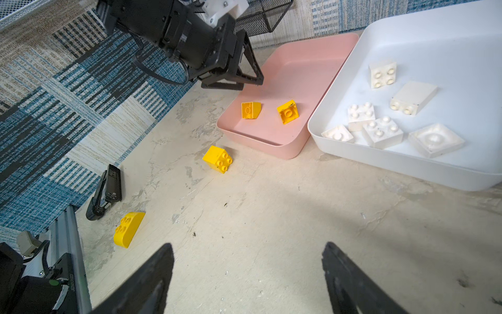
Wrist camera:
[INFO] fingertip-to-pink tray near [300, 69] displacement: Right by 127 millimeters, up by 70 millimeters, forward by 387 millimeters
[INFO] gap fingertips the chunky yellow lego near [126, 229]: 338 millimeters
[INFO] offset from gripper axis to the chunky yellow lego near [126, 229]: Left by 226 millimeters, down by 178 millimeters
